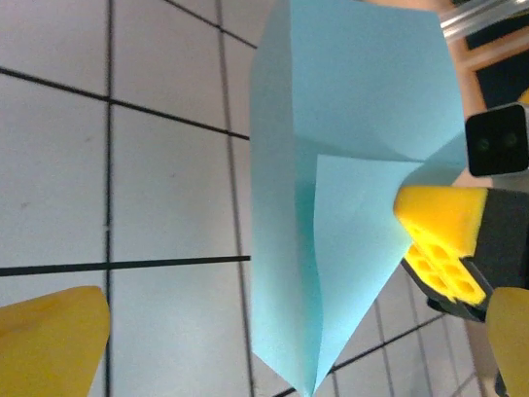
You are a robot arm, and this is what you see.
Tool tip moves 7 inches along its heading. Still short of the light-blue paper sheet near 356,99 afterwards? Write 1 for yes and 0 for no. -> 0
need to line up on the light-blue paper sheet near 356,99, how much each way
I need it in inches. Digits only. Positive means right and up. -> [1.2, 0.7]
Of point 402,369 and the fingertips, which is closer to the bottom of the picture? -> point 402,369
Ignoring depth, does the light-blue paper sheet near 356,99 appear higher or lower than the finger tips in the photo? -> higher
